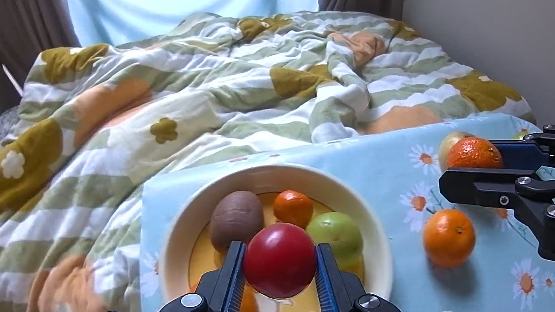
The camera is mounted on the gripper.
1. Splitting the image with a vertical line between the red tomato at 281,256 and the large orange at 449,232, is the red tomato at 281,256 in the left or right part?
Left.
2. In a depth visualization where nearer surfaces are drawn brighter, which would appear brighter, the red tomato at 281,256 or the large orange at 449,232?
The red tomato.
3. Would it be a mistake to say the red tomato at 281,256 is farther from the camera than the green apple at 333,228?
Yes.
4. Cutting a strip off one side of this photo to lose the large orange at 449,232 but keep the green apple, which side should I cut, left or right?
Right.
